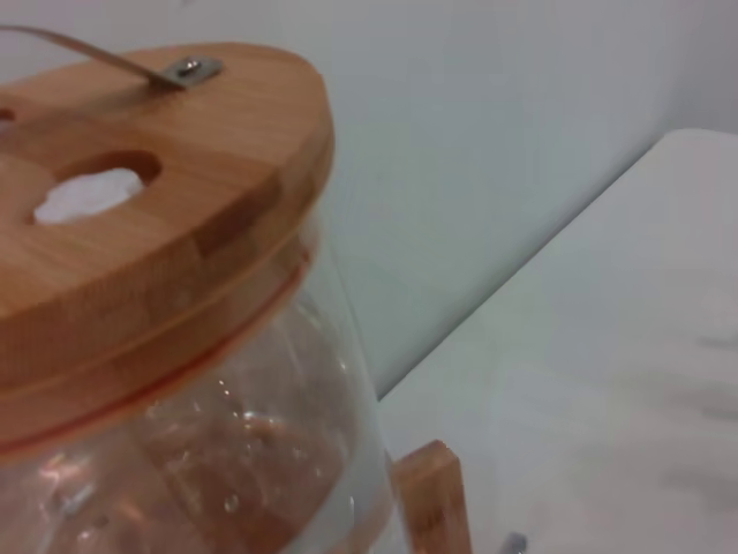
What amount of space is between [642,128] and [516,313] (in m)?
0.281

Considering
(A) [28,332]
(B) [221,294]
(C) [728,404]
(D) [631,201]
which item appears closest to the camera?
(A) [28,332]

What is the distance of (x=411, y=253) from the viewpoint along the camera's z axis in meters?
0.515

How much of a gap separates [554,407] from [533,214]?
200mm

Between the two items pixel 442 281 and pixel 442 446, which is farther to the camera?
pixel 442 281

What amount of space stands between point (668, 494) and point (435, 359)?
0.618ft

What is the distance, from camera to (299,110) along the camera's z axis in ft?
0.517

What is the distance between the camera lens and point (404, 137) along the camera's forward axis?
47.2 centimetres

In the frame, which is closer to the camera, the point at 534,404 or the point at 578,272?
the point at 534,404

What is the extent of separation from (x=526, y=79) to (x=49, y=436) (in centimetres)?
49.3

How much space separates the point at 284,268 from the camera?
0.502ft

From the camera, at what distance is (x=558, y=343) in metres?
0.535

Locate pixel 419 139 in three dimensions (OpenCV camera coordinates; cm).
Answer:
(4.0, -9.7, 48.2)

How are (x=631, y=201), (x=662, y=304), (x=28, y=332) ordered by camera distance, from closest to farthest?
(x=28, y=332) → (x=662, y=304) → (x=631, y=201)

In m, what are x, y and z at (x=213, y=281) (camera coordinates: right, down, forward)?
(-0.027, 0.000, 0.127)

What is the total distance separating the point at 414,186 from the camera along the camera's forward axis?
0.495 m

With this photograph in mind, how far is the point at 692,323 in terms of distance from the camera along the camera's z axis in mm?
526

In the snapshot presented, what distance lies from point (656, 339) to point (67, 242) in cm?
48.0

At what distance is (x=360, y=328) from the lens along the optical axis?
19.72 inches

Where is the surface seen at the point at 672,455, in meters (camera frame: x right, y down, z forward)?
(0.193, 0.108, 0.438)

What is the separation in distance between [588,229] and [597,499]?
295 millimetres

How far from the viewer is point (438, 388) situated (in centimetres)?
51.9

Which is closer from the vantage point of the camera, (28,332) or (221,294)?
(28,332)
